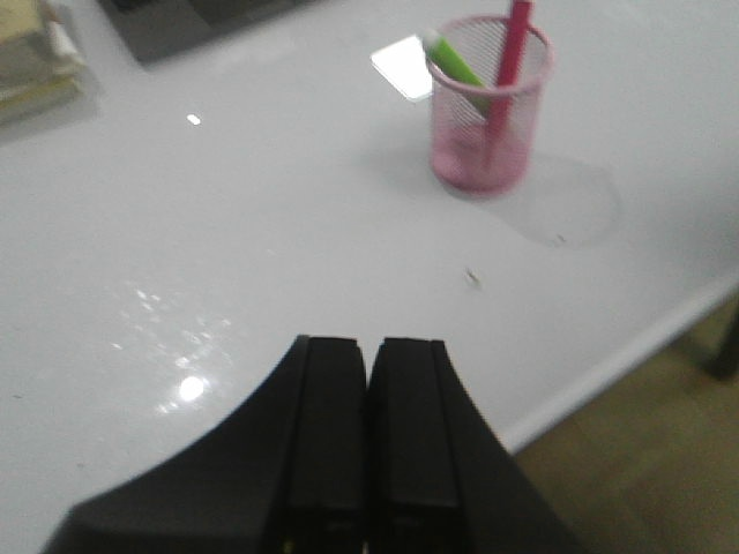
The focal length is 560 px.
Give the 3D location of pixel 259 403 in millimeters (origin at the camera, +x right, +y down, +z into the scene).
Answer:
(-18, 24, 89)

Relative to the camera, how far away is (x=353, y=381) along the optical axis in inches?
3.93

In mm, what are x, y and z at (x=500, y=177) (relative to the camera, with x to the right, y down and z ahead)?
(99, -56, 431)

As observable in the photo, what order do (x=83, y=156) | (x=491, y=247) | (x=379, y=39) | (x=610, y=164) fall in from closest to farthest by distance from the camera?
(x=491, y=247), (x=610, y=164), (x=83, y=156), (x=379, y=39)

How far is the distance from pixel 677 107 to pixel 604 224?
153mm

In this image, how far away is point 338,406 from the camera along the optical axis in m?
0.092

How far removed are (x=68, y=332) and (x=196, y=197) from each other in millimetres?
141

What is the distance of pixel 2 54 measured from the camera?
51.1 cm

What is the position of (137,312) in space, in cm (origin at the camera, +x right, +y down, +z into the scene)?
(-16.5, 4.3, 40.5)

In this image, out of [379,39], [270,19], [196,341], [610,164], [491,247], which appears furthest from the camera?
[270,19]

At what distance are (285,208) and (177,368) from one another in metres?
0.150

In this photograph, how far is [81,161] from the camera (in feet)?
1.674

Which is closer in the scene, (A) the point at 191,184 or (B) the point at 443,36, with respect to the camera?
(B) the point at 443,36

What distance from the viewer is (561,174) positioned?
0.452 m

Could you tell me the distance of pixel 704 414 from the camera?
1076mm

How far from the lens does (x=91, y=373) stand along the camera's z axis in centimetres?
37.9

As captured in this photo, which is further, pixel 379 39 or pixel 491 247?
pixel 379 39

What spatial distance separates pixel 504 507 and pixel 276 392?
40mm

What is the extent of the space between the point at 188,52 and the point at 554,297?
45.1 cm

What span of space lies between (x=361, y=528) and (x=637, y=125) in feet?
1.600

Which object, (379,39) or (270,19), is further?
(270,19)

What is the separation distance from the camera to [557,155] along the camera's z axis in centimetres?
46.6

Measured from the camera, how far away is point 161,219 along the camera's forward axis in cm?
45.8
